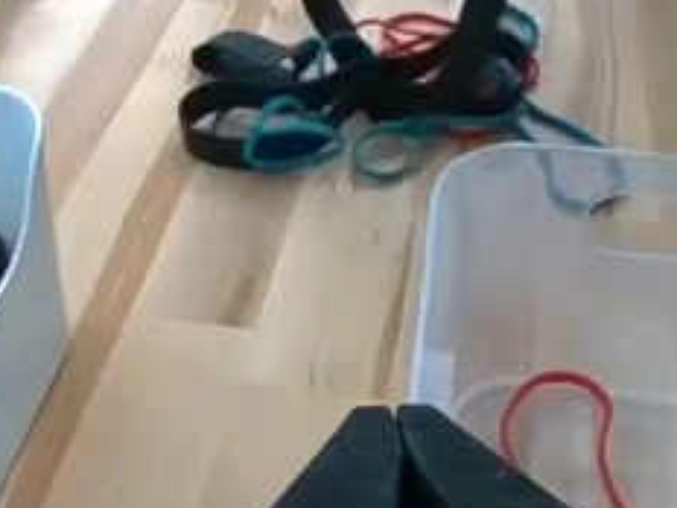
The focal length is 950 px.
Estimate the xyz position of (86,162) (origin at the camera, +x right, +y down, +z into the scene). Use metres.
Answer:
(-0.101, -0.037, 0.379)

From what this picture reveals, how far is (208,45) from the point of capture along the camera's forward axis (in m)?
0.42

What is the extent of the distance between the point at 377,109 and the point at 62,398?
0.584 ft

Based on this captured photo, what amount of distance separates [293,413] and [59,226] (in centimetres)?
12.6

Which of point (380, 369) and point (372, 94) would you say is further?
point (372, 94)

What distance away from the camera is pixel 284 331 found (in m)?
0.31

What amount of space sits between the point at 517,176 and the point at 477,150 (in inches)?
0.78

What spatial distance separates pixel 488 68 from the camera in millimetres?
406

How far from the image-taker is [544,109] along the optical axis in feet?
1.32

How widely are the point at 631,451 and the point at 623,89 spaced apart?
195 mm

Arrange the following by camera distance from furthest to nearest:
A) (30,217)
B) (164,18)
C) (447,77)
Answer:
(164,18) → (447,77) → (30,217)

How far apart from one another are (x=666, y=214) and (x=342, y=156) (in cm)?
12.5

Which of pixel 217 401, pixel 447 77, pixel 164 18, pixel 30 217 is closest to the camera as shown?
pixel 30 217

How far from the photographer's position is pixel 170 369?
297mm

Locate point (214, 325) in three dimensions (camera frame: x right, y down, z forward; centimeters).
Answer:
(-4.1, 2.4, 31.1)

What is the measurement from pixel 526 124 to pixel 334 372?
0.15 m

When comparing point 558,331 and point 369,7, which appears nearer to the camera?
point 558,331

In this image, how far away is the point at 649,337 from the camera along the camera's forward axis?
304 millimetres

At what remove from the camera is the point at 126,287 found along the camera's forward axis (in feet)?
1.07

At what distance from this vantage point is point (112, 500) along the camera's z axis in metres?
0.26

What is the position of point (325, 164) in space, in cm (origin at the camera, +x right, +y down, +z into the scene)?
(-0.5, -3.5, 37.5)

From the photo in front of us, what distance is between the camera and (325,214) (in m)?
0.35
